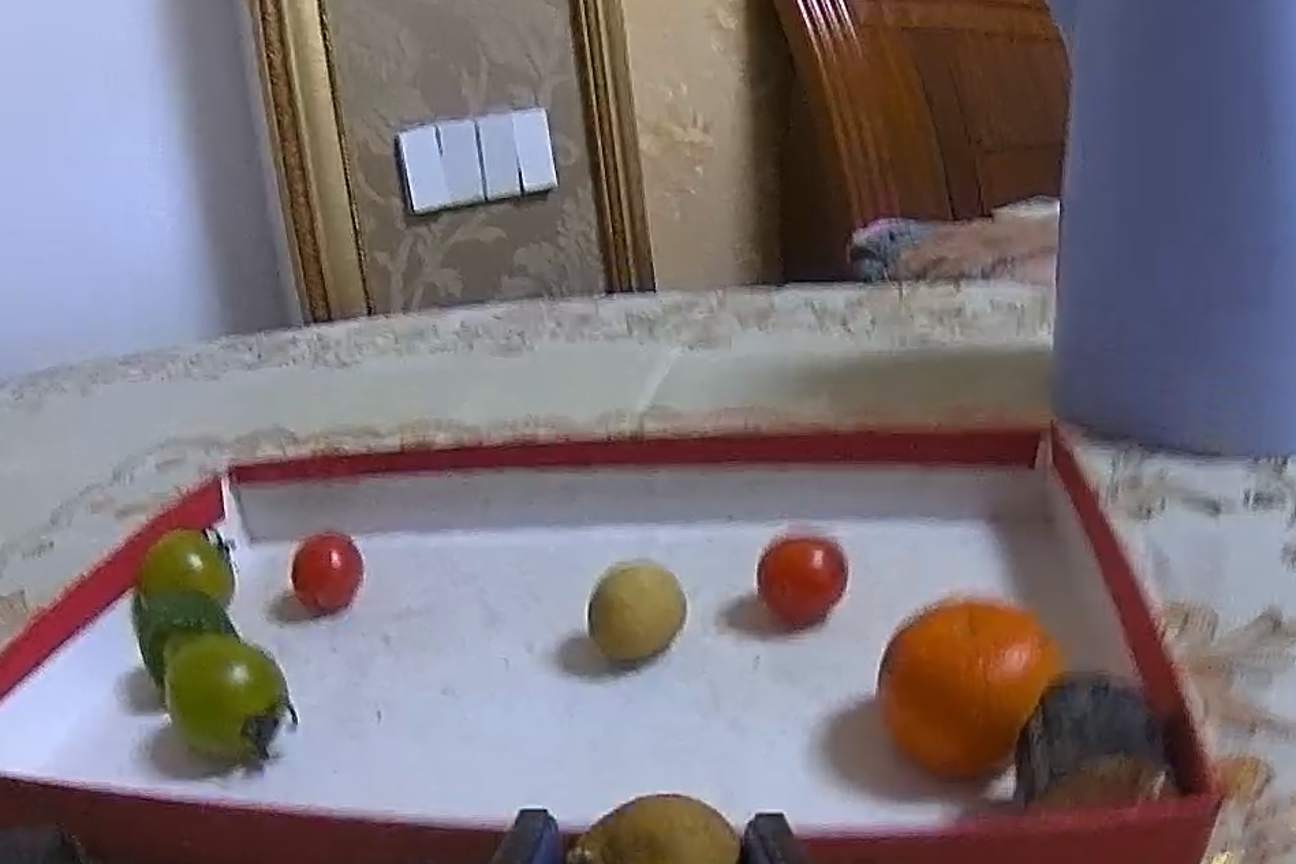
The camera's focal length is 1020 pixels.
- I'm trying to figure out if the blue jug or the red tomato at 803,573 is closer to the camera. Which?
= red tomato
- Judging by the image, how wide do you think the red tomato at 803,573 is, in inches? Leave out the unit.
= 1.0
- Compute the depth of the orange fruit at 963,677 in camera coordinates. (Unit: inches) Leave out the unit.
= 8.5
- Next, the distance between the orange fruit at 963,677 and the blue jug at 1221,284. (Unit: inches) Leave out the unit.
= 10.0
